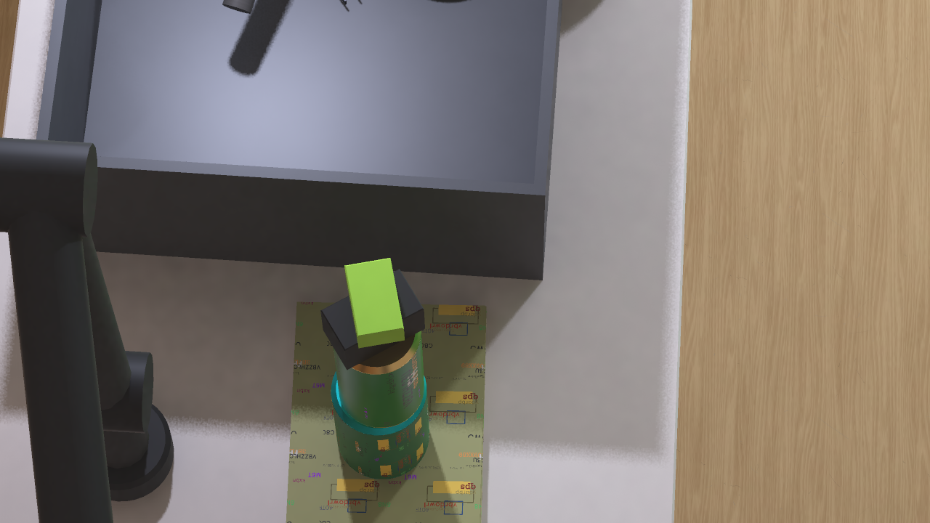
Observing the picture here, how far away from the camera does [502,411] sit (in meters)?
2.742

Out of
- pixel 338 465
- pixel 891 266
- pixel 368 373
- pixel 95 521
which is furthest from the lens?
pixel 891 266

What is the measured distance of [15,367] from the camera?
2761mm

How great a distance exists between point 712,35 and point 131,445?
51.25 inches

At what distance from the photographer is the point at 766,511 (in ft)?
11.662

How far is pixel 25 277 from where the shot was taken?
2209mm

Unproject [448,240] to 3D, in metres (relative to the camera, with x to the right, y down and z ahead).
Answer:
(-0.013, -0.017, 2.724)

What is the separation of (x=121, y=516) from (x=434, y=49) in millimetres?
483

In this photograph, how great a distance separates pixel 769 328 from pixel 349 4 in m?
0.909

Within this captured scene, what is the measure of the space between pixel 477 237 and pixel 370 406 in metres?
0.217

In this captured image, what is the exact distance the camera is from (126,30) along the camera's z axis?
2.878 m

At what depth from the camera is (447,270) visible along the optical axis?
109.54 inches

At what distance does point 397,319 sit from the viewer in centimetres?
244.0

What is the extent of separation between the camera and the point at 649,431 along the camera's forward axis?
2.734 metres

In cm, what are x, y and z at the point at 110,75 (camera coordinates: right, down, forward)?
(-29.9, -15.7, 286.1)

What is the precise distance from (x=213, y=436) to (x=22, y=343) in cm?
53.9

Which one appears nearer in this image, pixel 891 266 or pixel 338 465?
pixel 338 465

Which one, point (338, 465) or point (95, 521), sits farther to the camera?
point (338, 465)

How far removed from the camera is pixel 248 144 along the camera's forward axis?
283.4 cm

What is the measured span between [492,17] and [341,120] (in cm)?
16.0

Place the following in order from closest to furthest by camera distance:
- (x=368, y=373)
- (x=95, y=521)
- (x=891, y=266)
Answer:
(x=95, y=521)
(x=368, y=373)
(x=891, y=266)

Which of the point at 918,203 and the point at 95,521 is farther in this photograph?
the point at 918,203

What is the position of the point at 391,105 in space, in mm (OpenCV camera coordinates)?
(-61, -131, 2847)
